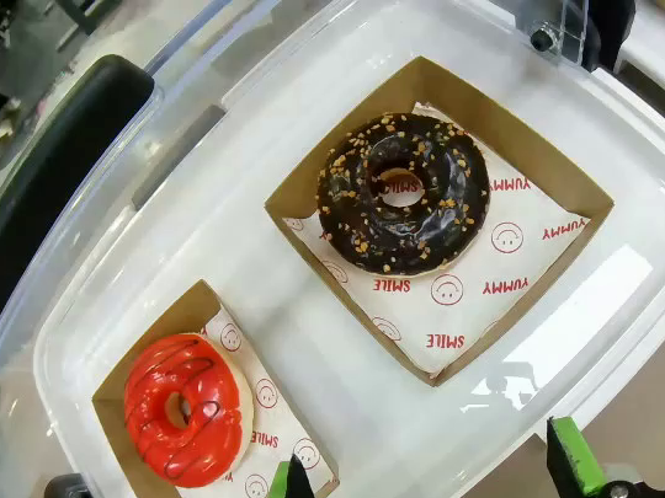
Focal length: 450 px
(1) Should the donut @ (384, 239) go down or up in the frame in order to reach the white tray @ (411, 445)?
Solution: Down.
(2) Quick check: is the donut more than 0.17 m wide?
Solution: Nope.
